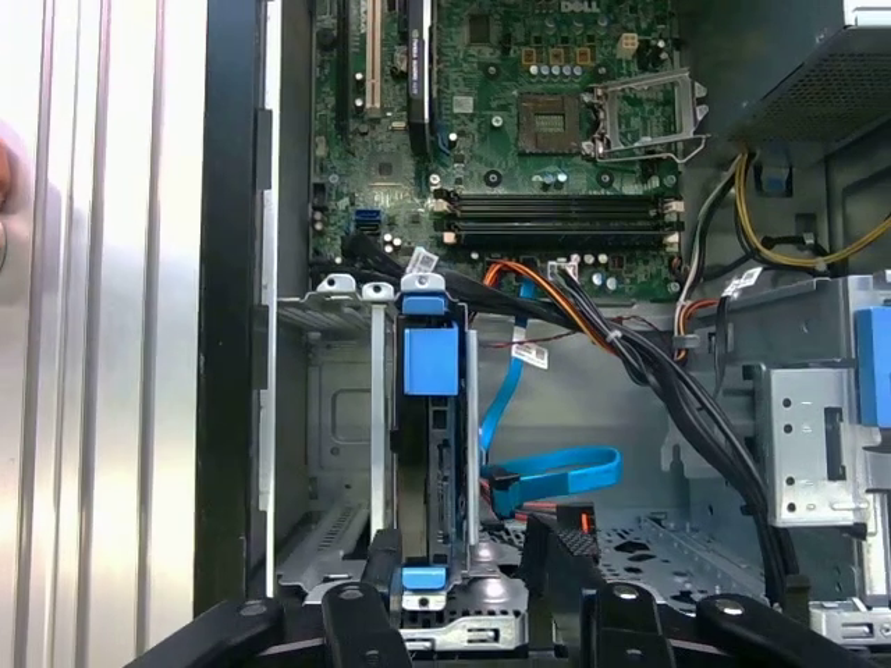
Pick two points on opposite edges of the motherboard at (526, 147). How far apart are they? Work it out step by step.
True span ~ 24.4 cm
Opposite edges: (314, 143), (688, 151)
Span in the image = sqrt((688 - 314)**2 + (151 - 143)**2) = 374 px
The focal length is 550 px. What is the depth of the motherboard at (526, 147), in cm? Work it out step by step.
Depth = focal length * true span / span in the image = 550 * 24.4 / 374 = 35.9 cm
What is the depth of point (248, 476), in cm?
20.0
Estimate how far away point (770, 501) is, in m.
0.215
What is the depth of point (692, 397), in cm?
28.3
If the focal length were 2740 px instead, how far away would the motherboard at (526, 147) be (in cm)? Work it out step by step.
Depth = focal length * true span / span in the image = 2740 * 24.4 / 374 = 178.8 cm
